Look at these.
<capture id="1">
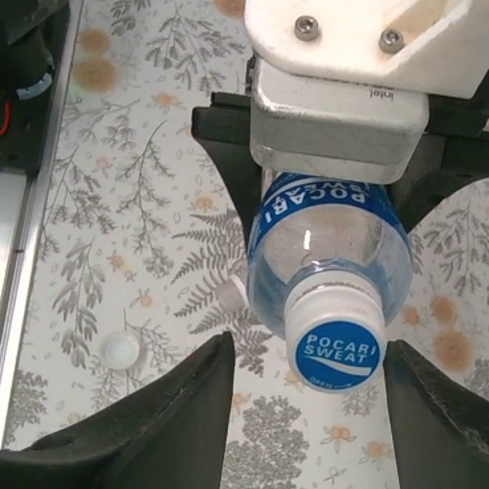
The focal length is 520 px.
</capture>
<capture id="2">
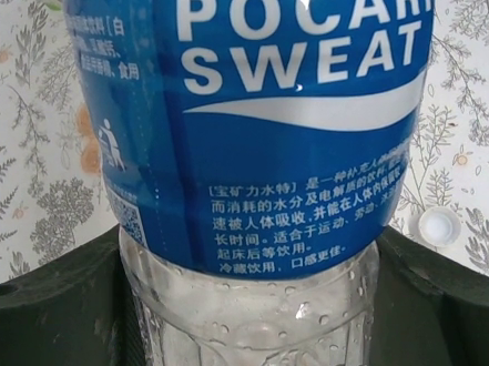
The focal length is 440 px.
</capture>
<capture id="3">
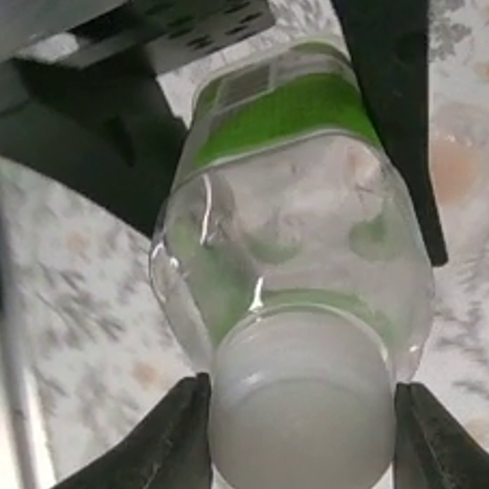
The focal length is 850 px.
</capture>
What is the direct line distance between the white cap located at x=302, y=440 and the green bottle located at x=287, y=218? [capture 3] 5.0 centimeters
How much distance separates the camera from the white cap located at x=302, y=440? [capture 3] 14.2 centimeters
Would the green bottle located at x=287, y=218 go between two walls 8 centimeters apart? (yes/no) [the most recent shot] yes
